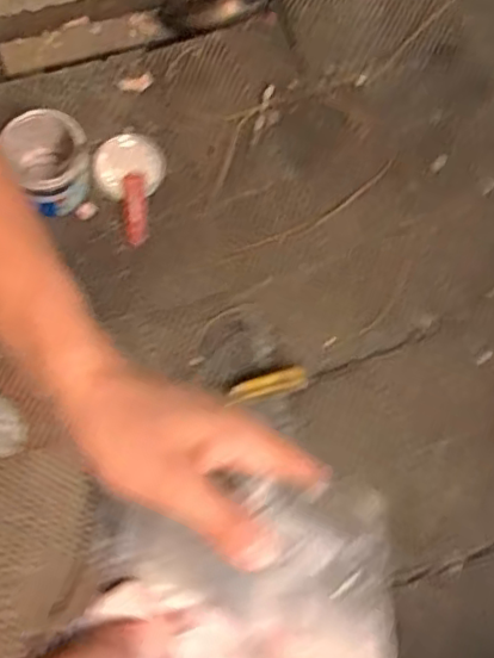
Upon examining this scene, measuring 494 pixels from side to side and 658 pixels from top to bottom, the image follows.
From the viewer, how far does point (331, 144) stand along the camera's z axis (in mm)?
1624

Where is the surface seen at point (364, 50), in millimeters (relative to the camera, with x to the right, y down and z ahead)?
(280, -660, 1664)

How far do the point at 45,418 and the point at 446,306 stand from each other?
896mm

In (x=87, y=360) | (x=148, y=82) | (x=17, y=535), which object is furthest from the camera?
(x=148, y=82)

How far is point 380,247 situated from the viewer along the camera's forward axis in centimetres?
166.1

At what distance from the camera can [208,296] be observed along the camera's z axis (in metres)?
1.547

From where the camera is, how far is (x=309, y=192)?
1.614 metres

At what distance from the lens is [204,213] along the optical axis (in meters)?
1.579

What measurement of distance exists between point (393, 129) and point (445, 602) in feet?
3.377

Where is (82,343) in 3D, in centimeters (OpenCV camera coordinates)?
(-8.6, 0.8, 37.4)

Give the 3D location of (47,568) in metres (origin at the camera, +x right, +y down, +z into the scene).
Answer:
(-0.378, 0.440, 1.395)

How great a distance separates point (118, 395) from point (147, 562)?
0.302 ft

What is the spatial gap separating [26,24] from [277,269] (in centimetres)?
84.7

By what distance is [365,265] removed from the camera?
5.406 ft

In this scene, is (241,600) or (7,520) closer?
(241,600)

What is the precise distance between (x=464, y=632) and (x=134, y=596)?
4.754ft

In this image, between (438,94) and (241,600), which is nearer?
(241,600)

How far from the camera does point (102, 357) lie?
374 mm

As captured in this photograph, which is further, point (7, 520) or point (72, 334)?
point (7, 520)

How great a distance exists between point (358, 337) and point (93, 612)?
1270 millimetres

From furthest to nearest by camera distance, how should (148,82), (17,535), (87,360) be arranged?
1. (148,82)
2. (17,535)
3. (87,360)

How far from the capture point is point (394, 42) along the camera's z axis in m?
1.672

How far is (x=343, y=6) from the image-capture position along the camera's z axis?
167.5 cm
